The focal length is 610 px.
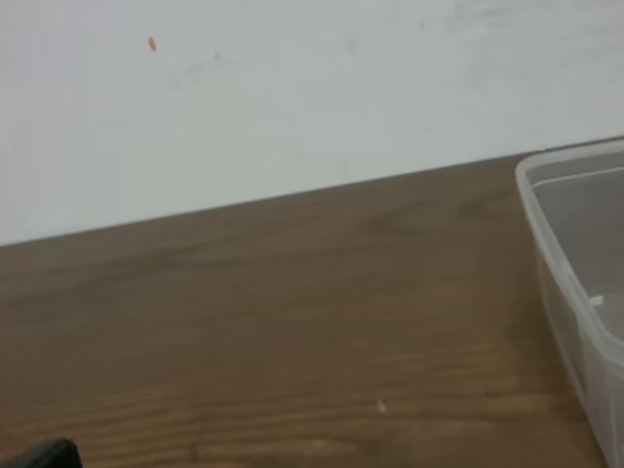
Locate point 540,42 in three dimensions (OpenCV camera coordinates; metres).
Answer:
(0.212, -0.180, 0.545)

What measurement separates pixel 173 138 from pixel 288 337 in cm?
28.4

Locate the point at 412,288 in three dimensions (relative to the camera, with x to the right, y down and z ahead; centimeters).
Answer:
(7.4, 4.0, 44.2)

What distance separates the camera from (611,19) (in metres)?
0.528

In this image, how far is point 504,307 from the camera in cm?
39.2

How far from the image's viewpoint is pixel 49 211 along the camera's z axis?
685 mm

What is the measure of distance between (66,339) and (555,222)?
1.230 ft

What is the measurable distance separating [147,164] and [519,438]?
1.548ft

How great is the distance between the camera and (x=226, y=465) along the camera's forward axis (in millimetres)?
341

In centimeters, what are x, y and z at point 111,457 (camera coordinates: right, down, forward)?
(-11.2, 12.9, 37.3)

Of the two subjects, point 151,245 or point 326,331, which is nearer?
point 326,331

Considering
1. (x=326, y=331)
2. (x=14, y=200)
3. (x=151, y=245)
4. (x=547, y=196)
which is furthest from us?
(x=14, y=200)

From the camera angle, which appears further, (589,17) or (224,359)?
(589,17)

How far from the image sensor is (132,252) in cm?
61.6

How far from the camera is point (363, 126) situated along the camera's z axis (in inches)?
23.75

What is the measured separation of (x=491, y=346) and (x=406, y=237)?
0.536ft

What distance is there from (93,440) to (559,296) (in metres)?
0.289

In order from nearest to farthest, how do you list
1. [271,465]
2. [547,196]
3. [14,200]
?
[271,465], [547,196], [14,200]

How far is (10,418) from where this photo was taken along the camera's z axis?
434 millimetres

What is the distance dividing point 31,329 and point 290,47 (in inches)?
12.67

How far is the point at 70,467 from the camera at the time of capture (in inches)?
3.54

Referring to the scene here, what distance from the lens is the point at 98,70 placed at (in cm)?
60.8
